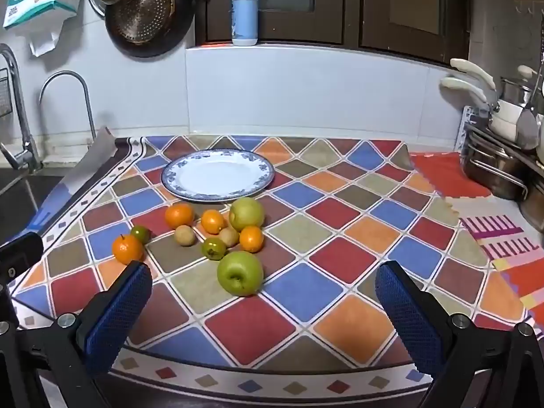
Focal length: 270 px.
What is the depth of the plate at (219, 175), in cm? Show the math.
Real span ≈ 21.6 cm
Opposite edges: (161, 177), (273, 173)
Span in the image = √((273 − 161)² + (177 − 173)²) = 112 px
Distance = focal length × real span / span in the image = 270 × 21.6 / 112 = 52.1 cm
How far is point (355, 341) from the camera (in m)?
0.22
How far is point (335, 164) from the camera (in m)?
0.59
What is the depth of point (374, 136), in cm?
62.6
